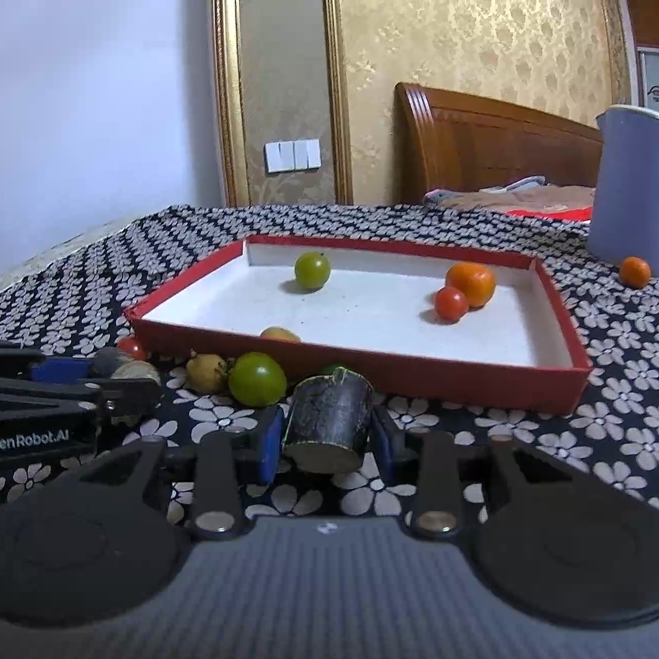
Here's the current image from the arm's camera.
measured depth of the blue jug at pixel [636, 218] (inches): 14
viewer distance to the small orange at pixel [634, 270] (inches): 13
